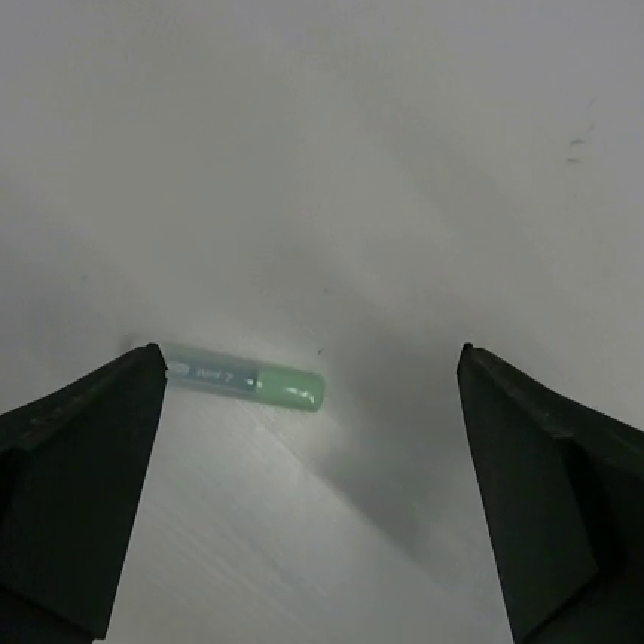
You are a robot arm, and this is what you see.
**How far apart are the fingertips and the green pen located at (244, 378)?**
21.0 centimeters

